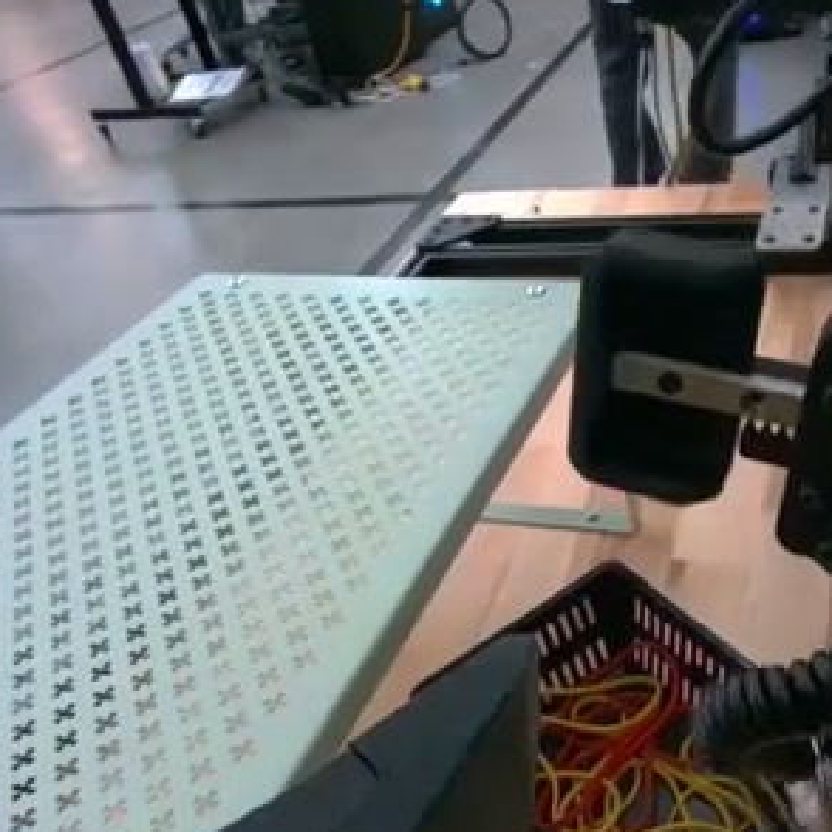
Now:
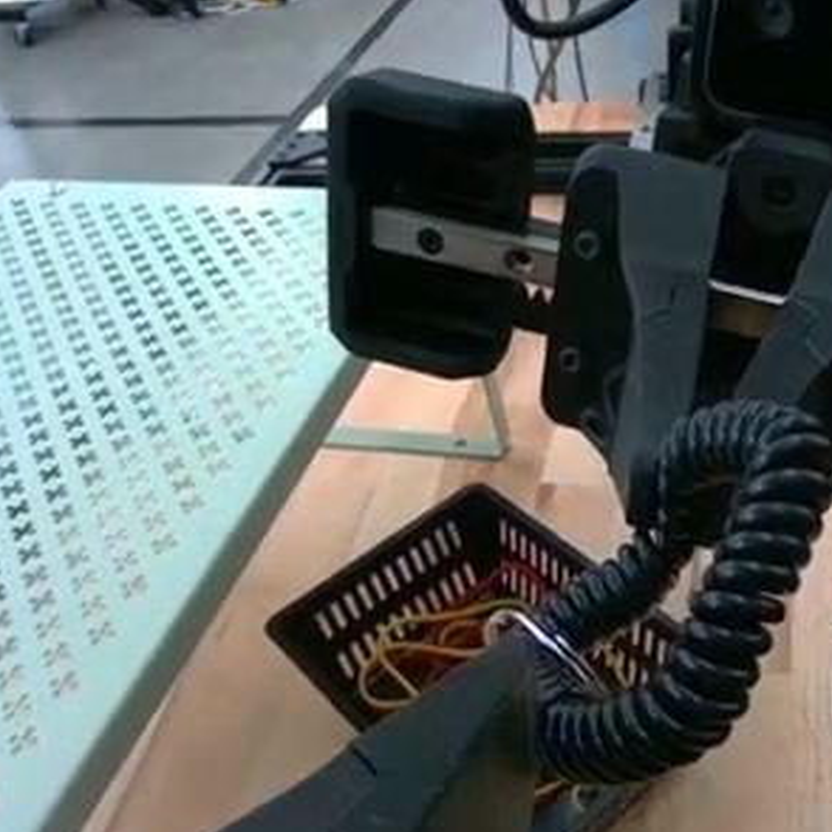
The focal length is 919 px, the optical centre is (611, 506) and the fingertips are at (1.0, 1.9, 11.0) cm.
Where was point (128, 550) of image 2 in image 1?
[299, 625]
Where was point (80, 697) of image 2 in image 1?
[257, 764]
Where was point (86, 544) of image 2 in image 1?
[261, 617]
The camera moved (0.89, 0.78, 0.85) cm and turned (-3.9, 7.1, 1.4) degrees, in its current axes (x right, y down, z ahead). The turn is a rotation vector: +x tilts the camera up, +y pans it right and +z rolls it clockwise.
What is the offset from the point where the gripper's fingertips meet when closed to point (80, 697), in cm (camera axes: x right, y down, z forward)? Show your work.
Same point in image 1: (257, 764)
Lens distortion: small
With the camera's turn undone = (257, 764) rotated by (3.9, -7.1, -1.4) degrees = (133, 721)
Shift in x = 133 - 80 = 53 px
Pixels from centre = 133 - 611 = -478 px
Depth = (focal length × move right - pixels from centre × move ahead) / shift = (919 × 0.89 - (-478) × 0.85) / 53 = (817.91 - (-406.3)) / 53 = 1224.21 / 53 = 23.1 cm
Right of the camera = (x - centre x) × depth / focal length = (80 - 611) × 23.1 / 919 = -13.3 cm
Down from the camera = (y - centre y) × depth / focal length = (697 - 506) × 23.1 / 919 = 4.8 cm
From the fingertips = (right, down, depth) - fingertips = (-13.3, 4.8, 23.1) - (1.0, 1.9, 11.0) = (-14.3, 2.9, 12.1) cm
If I closed now, would that point be between the fingertips? no
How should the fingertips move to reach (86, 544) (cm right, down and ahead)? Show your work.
Same point in image 1: (261, 617)
Lens distortion: too large to triangulate
Depth ≈ 26.4 cm
Right of the camera = (x - centre x) × depth / focal length = (86 - 611) × 26.4 / 919 = -15.1 cm
Down from the camera = (y - centre y) × depth / focal length = (544 - 506) × 26.4 / 919 = 1.1 cm
From the fingertips = (right, down, depth) - fingertips = (-15.1, 1.1, 26.4) - (1.0, 1.9, 11.0) = (-16.1, -0.8, 15.4) cm
If I closed now, would that point be between the fingertips? no
